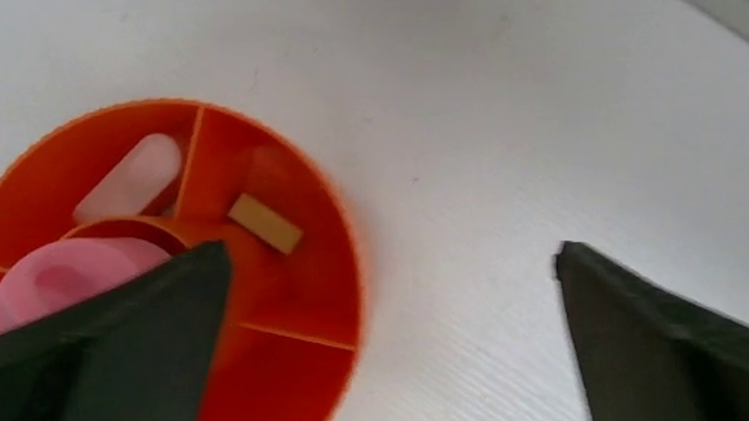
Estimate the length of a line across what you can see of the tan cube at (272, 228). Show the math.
Actual size ≈ 3.1 cm
Edge pixels: (234, 202), (295, 244)
Size in the image = √((295 − 234)² + (244 − 202)²) = 74 px
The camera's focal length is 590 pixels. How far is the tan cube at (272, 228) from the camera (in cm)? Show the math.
Distance = focal length × actual size ÷ size in the image = 590 × 3.1 ÷ 74 = 24.7 cm
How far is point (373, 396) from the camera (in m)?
0.296
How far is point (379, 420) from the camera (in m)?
0.295
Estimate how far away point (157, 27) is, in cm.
31.0
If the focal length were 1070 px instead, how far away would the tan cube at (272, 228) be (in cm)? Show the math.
Distance = focal length × actual size ÷ size in the image = 1070 × 3.1 ÷ 74 = 44.8 cm
